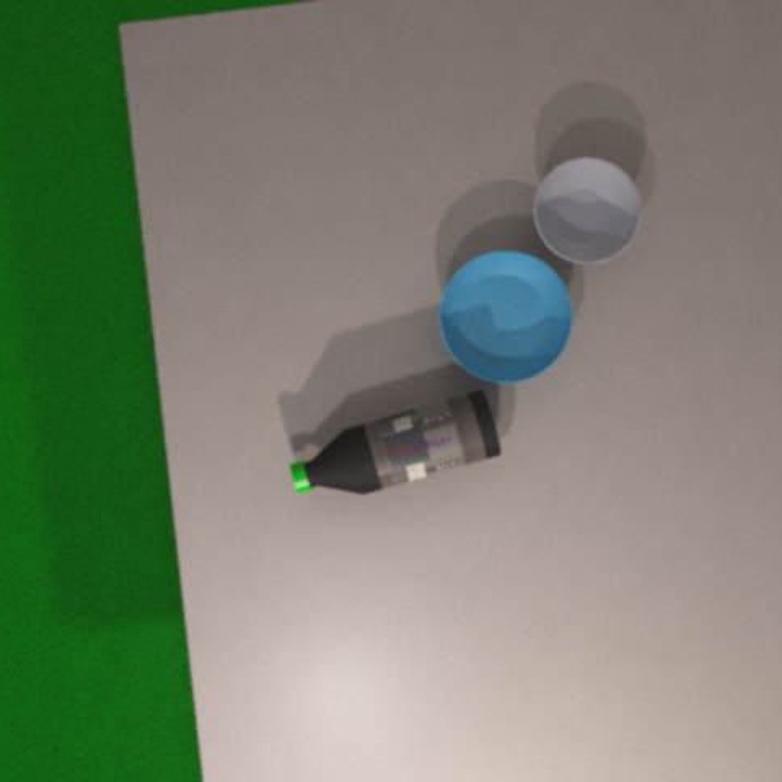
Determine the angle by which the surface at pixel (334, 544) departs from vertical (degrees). 90 deg
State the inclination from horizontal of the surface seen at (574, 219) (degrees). 0 deg
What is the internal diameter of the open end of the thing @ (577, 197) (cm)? 9.9 centimeters
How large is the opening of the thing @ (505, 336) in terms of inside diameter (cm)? 12.5 centimeters
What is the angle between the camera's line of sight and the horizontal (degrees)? 89 deg
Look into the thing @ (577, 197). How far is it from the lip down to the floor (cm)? 3.1 centimeters
